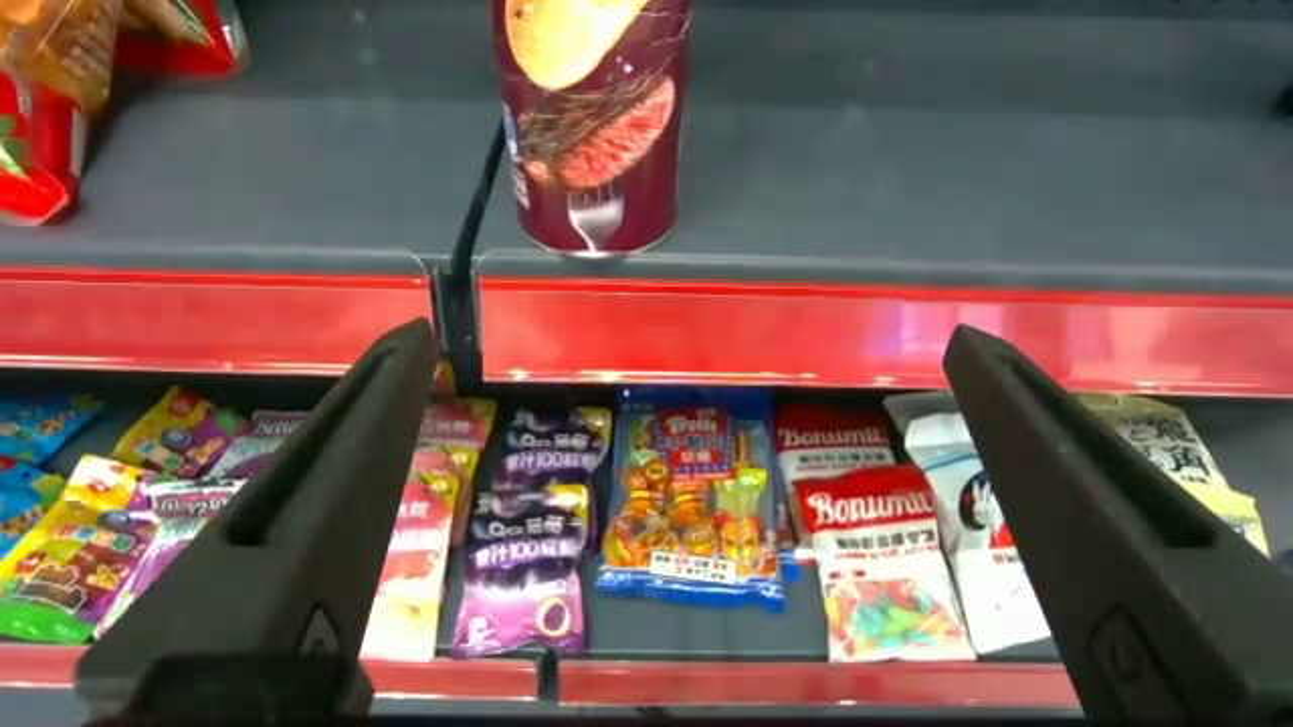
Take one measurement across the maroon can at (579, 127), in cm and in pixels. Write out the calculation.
Physical size ≈ 5.9 cm
Edge pixels: (506, 127), (679, 127)
Size in the image = 679 - 506 = 173 px
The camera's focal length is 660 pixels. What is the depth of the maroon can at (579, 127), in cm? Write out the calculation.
Distance from the camera = focal length × physical size / size in the image = 660 × 5.9 / 173 = 22.5 cm
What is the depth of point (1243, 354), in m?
0.246
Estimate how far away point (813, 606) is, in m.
0.568
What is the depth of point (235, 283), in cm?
24.3
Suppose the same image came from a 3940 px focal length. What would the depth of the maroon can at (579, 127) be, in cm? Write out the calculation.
Distance from the camera = focal length × physical size / size in the image = 3940 × 5.9 / 173 = 134.4 cm
